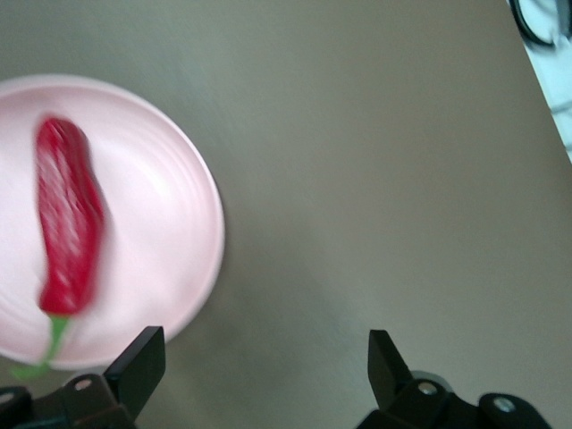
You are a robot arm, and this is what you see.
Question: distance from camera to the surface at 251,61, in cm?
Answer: 27.0 cm

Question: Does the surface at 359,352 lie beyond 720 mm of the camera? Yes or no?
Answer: No

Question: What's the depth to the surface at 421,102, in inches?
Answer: 11.7 in

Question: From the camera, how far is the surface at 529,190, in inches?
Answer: 12.7 in

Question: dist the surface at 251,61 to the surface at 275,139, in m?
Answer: 0.063 m

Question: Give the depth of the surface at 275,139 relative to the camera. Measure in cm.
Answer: 27.9 cm

